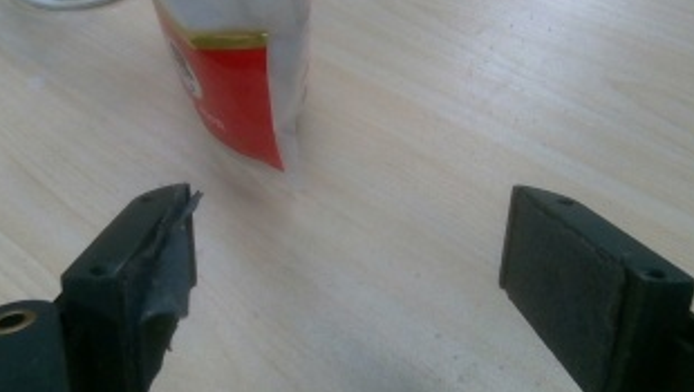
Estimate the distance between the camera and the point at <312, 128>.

7.6 in

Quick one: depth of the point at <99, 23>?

8.9 in

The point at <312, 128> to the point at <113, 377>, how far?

5.5 in

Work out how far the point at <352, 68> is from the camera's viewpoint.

8.4 in

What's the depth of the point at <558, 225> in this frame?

3.4 in

